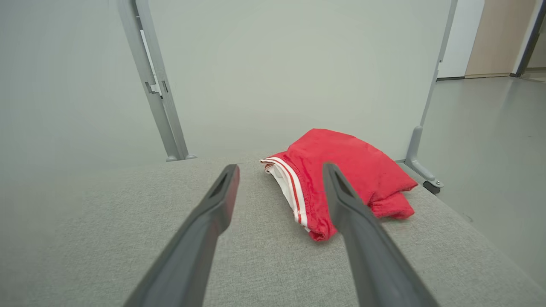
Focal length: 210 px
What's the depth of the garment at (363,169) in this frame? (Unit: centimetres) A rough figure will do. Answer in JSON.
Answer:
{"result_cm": 31}
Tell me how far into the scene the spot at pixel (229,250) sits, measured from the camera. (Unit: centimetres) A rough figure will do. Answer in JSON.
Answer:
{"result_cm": 25}
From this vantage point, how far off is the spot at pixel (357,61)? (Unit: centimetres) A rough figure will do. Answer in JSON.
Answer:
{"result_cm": 71}
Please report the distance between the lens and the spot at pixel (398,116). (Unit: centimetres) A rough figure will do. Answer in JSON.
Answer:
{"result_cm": 84}
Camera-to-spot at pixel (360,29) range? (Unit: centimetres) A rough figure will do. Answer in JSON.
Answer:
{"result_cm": 67}
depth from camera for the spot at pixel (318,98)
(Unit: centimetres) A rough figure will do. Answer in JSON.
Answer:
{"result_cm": 75}
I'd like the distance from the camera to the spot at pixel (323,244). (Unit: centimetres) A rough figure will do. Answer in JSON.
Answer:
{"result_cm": 25}
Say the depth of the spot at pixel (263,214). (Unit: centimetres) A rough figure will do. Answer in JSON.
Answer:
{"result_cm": 30}
